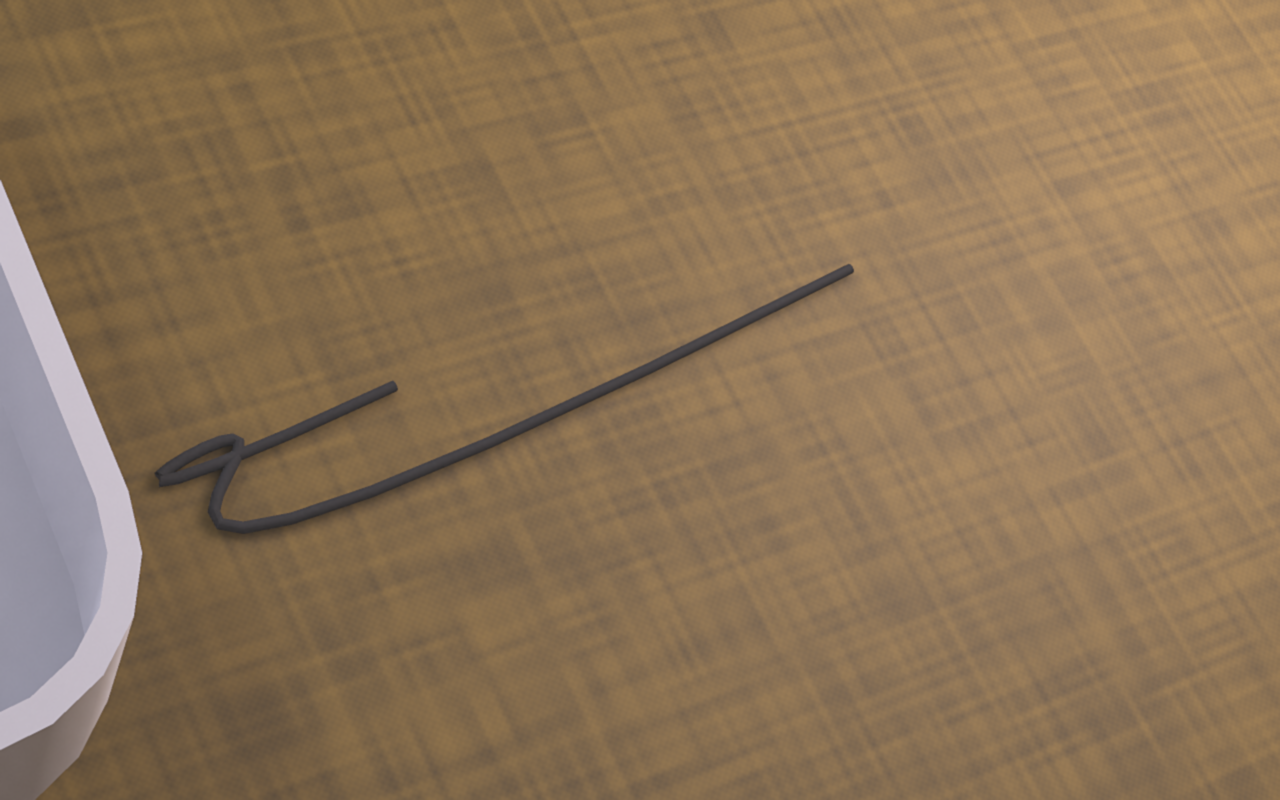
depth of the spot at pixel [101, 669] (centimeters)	53.1
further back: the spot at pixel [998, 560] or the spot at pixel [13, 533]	spot at pixel [998, 560]
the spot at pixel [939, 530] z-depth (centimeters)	68.0
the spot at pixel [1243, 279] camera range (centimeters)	76.3
